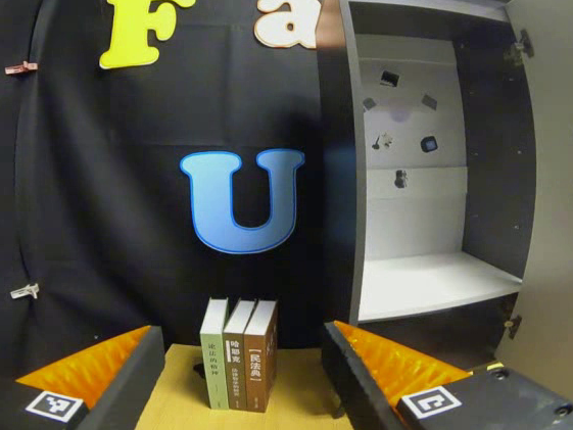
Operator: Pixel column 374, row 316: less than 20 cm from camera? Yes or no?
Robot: No.
